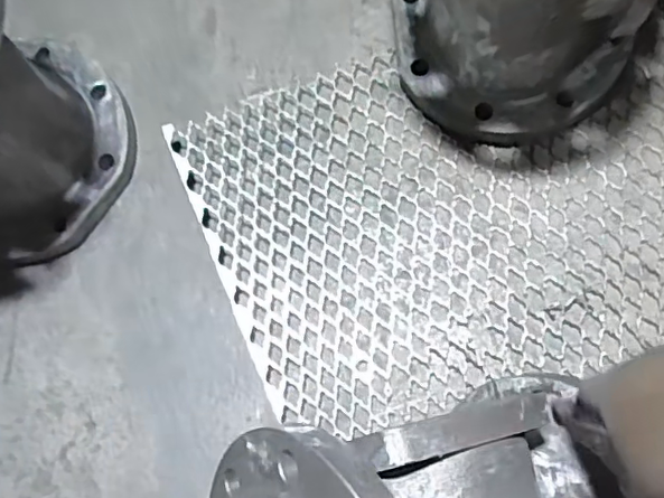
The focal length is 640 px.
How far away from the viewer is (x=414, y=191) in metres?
0.682

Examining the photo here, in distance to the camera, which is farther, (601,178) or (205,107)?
(205,107)

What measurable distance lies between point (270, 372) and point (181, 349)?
0.101m

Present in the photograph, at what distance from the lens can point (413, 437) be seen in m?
0.340

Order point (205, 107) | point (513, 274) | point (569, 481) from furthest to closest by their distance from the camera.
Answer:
point (205, 107)
point (513, 274)
point (569, 481)

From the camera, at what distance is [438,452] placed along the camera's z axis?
0.342 m

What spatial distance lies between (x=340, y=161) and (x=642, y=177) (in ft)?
1.001

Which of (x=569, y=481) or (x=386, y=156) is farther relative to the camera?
(x=386, y=156)

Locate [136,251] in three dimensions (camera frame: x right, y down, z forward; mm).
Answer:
(-208, 8, 705)

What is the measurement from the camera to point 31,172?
0.677m

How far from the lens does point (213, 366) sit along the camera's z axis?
65.7 cm

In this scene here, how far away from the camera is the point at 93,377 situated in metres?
0.670

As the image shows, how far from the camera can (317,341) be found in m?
0.646

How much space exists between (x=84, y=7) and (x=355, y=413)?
553 mm

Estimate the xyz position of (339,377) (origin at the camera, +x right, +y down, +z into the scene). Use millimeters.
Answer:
(8, 132, 632)

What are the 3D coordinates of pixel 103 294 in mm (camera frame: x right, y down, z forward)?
(-241, 54, 693)

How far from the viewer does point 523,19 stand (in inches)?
22.57

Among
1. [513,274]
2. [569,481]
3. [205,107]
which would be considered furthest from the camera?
[205,107]

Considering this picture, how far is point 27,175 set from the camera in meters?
0.676

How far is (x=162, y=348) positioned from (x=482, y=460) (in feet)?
1.346

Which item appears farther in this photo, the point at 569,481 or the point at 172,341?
the point at 172,341

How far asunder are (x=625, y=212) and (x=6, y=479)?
690mm

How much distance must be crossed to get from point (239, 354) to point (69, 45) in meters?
0.397
